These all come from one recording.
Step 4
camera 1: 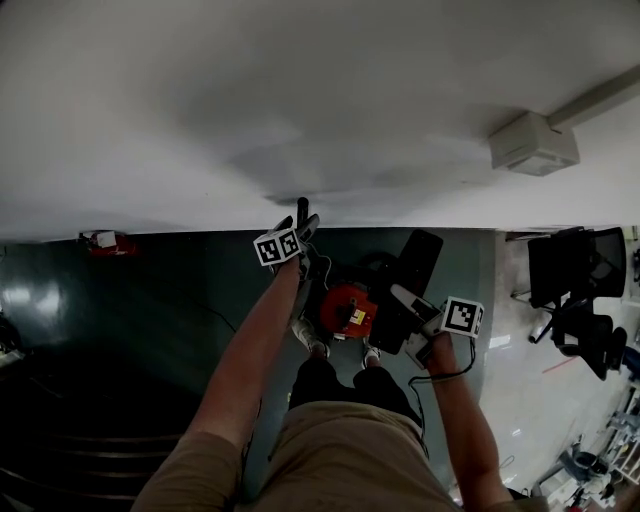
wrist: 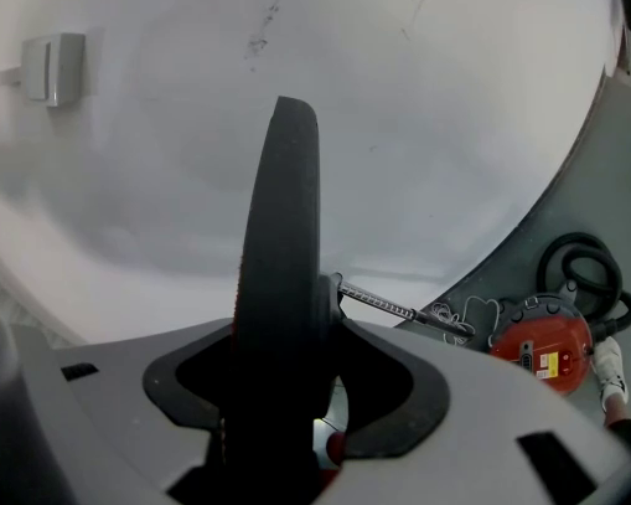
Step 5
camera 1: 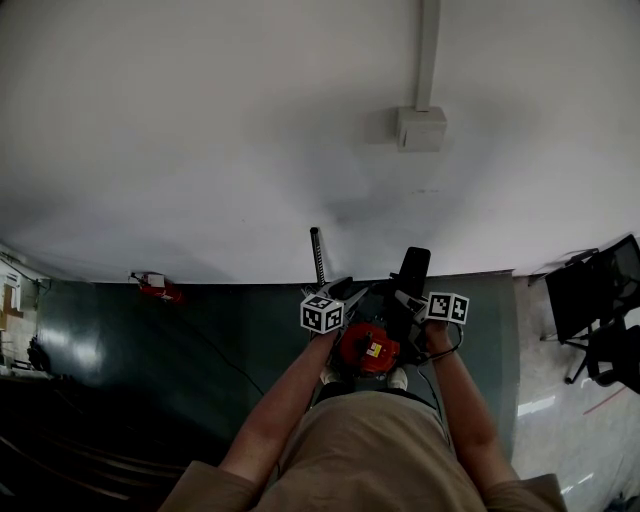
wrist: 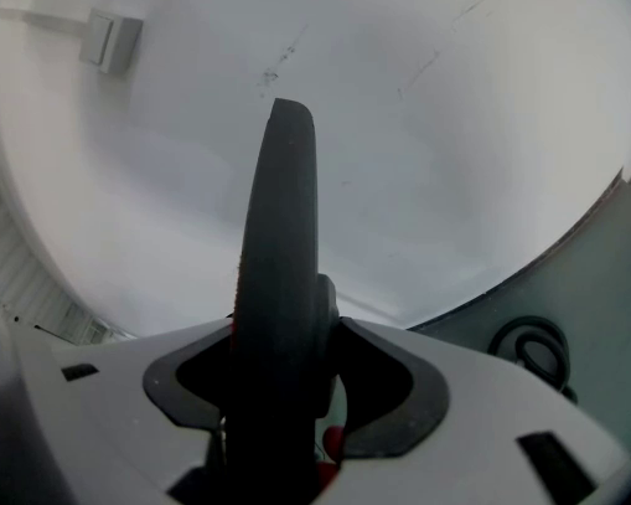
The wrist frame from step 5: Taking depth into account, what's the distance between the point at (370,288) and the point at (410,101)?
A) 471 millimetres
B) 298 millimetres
A
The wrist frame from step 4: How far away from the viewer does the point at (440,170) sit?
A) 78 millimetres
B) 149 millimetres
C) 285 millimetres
C
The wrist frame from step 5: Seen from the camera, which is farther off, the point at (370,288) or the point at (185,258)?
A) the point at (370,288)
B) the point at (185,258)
A
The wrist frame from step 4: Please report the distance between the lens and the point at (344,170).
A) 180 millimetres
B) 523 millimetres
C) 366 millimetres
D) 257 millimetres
D
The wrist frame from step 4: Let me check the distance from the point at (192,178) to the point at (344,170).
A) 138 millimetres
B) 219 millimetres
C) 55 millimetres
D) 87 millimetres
B
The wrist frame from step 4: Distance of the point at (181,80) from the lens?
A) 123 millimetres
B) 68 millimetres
A
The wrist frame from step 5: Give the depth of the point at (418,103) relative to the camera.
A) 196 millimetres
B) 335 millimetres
A
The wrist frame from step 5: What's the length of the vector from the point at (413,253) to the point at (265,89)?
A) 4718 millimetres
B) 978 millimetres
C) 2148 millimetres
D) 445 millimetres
D
